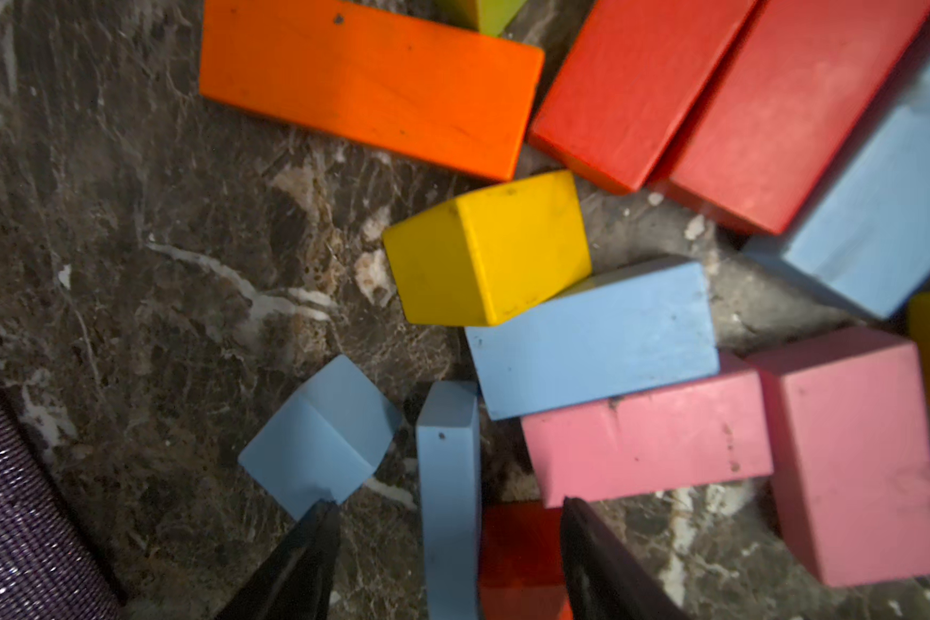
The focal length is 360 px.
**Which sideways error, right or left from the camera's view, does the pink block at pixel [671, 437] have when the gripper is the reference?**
right

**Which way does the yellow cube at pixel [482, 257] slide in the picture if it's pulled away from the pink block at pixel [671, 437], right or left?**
left

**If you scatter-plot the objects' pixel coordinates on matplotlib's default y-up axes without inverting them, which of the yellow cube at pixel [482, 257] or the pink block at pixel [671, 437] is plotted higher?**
the pink block

